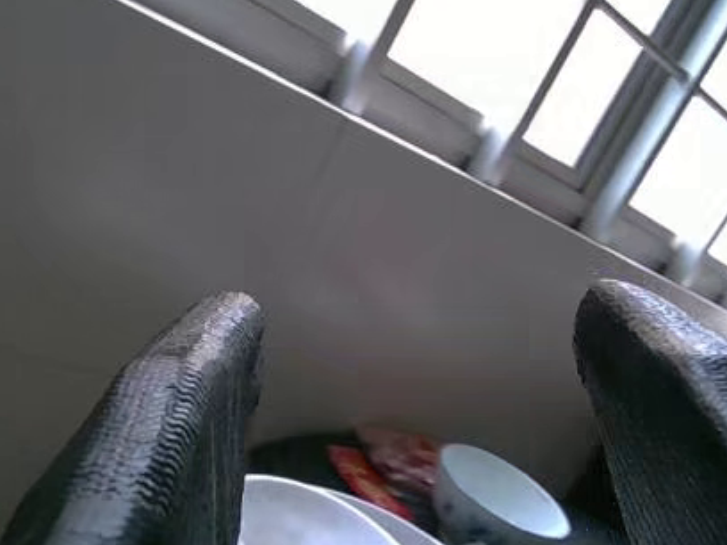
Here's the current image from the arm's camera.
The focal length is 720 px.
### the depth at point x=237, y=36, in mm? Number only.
518

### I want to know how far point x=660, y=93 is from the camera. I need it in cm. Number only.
78.6

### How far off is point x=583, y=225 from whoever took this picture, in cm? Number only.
81.0

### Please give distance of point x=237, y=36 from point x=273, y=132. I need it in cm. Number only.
9.6

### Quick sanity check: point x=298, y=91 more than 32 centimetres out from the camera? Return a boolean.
true

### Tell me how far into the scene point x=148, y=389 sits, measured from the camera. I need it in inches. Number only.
2.7

